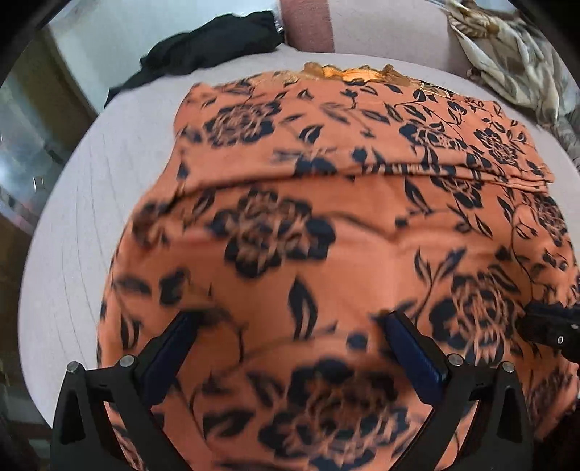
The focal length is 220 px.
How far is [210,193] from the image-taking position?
0.477ft

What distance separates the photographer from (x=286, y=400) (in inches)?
3.81

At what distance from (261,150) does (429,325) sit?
0.165 meters

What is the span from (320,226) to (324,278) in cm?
3.2

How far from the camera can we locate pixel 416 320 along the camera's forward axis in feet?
0.367

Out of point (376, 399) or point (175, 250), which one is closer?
point (376, 399)

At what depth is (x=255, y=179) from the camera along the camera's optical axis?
0.146 m

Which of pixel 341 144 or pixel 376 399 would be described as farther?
pixel 341 144

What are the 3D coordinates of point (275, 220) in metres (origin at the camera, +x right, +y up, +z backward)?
(-0.008, 0.017, -0.135)

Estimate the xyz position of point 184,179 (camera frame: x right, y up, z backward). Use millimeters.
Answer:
(-78, 51, -146)

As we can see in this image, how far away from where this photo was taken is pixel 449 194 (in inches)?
5.53

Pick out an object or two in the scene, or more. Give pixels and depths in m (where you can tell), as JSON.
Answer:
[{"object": "black garment", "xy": [203, 47]}, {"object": "orange garment", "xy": [326, 232], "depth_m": 0.132}, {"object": "beige patterned cloth", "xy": [508, 50]}]

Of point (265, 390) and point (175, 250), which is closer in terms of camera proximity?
point (265, 390)

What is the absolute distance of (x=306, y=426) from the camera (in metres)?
0.090

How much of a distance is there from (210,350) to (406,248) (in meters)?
0.133

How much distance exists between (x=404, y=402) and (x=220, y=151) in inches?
8.26

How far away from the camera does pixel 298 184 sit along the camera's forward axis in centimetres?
14.4

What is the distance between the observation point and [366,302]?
11.7 cm
